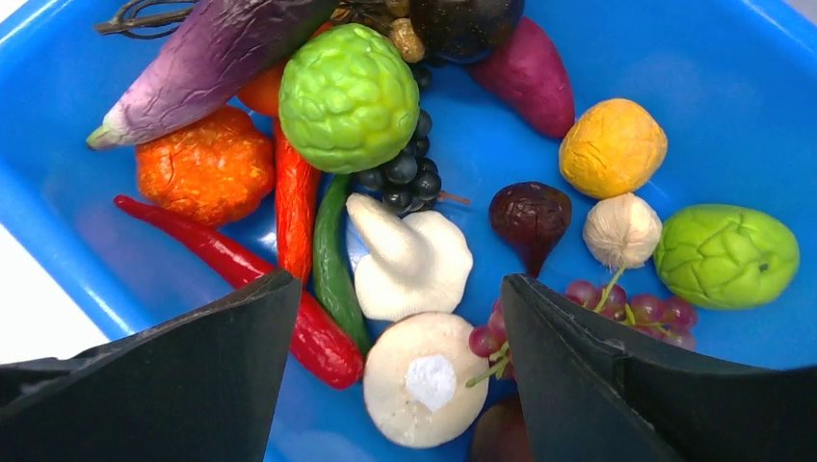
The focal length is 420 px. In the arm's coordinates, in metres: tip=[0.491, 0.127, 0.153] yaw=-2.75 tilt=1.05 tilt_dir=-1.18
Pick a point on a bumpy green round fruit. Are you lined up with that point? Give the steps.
Bumpy green round fruit: at (350, 93)
Spot straight below the gripper: (399, 290)
Gap right in the picture ≈ -0.023 m
Gap up in the picture ≈ 0.083 m
Picture right, in the arm's axes = (cos(yaw), sin(yaw)) = (cos(-2.75), sin(-2.75)) = (-0.924, -0.382)
Picture up, in the arm's axes = (-sin(yaw), cos(yaw)) = (0.382, -0.924)
Move = gap right * picture right + gap up * picture up = -0.023 * (-0.924, -0.382) + 0.083 * (0.382, -0.924) = (0.053, -0.068) m
Target = tip + move = (0.491, 0.127) + (0.053, -0.068) = (0.544, 0.059) m
Length of the move = sqrt(0.053^2 + (-0.068)^2) = 0.086 m
Lined up (within 0.02 m)? 0.086 >= 0.02, so no
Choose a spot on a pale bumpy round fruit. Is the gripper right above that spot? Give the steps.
Pale bumpy round fruit: at (614, 143)
Spot straight below the gripper: (399, 290)
Gap right in the picture ≈ 0.126 m
Gap up in the picture ≈ 0.086 m
Picture right, in the arm's axes = (cos(yaw), sin(yaw)) = (cos(-2.75), sin(-2.75)) = (-0.924, -0.382)
Picture up, in the arm's axes = (-sin(yaw), cos(yaw)) = (0.382, -0.924)
Move = gap right * picture right + gap up * picture up = 0.126 * (-0.924, -0.382) + 0.086 * (0.382, -0.924) = (-0.084, -0.128) m
Target = tip + move = (0.491, 0.127) + (-0.084, -0.128) = (0.407, -0.001) m
Length of the move = sqrt((-0.084)^2 + (-0.128)^2) = 0.153 m
Lined up (within 0.02 m)? 0.153 >= 0.02, so no
